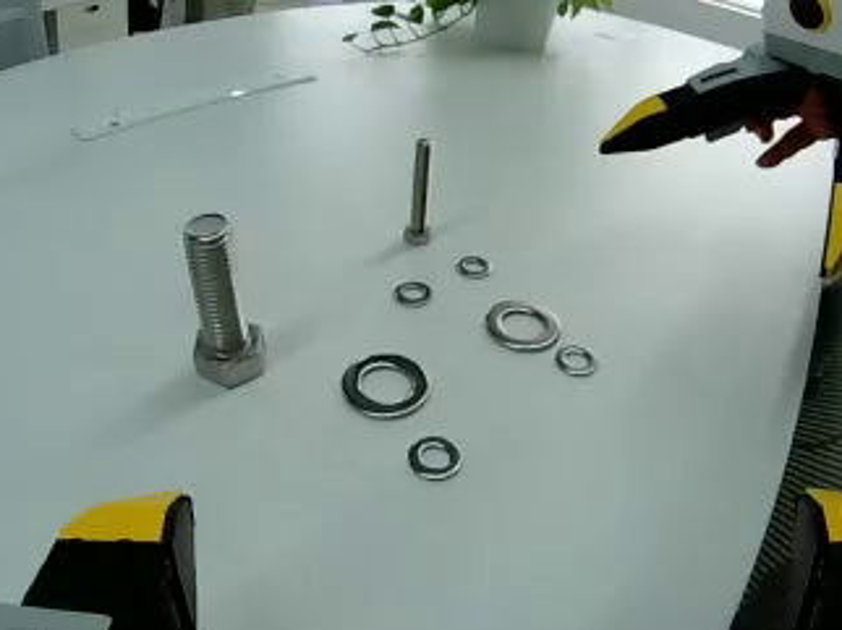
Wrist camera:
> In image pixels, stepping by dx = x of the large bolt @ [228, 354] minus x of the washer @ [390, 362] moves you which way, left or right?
Left
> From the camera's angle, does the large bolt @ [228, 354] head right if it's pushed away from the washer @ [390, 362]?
No
